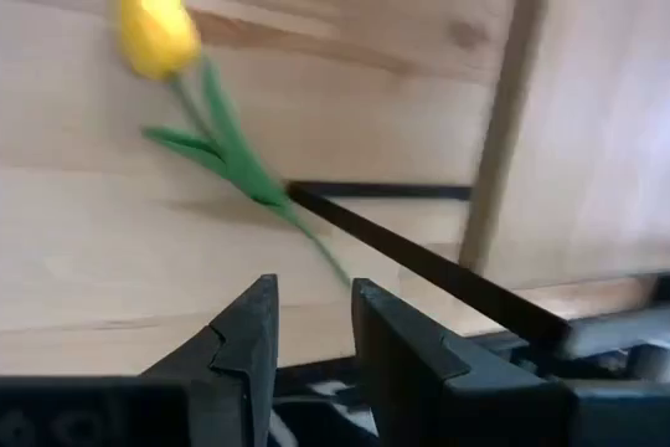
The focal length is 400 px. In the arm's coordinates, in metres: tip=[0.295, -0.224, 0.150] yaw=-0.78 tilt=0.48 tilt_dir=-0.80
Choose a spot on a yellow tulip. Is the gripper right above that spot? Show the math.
Yellow tulip: at (159, 36)
Where the gripper would land: (183, 180)
Offset right in the picture ≈ -0.011 m
Offset up in the picture ≈ 0.074 m
Picture right, in the arm's axes = (cos(yaw), sin(yaw)) = (cos(-0.78), sin(-0.78)) = (0.711, -0.703)
Picture up, in the arm's axes = (-sin(yaw), cos(yaw)) = (0.703, 0.711)
Move = offset right * picture right + offset up * picture up = -0.011 * (0.711, -0.703) + 0.074 * (0.703, 0.711) = (0.044, 0.060) m
Target = tip + move = (0.295, -0.224) + (0.044, 0.060) = (0.339, -0.164) m
Length of the move = sqrt(0.044^2 + 0.060^2) = 0.074 m
Lined up (within 0.02 m)? 0.074 >= 0.02, so no
